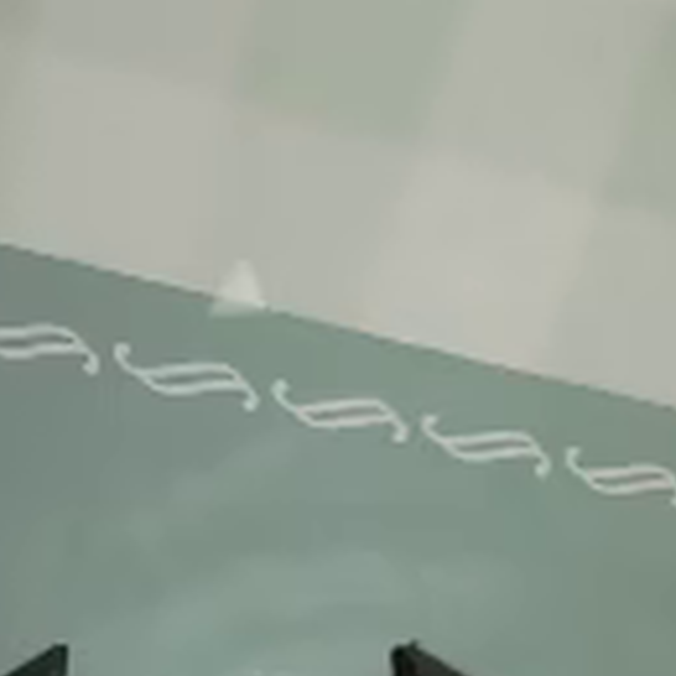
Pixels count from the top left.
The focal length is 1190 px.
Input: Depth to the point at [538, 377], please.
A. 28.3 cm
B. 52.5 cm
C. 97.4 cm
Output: A. 28.3 cm
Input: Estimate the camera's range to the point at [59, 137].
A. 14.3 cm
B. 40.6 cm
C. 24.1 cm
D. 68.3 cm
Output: C. 24.1 cm
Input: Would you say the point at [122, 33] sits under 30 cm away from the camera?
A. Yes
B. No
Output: A. Yes
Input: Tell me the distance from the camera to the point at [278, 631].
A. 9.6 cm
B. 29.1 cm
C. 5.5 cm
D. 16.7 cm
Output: B. 29.1 cm
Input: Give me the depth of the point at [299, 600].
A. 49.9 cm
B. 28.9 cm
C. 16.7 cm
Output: B. 28.9 cm
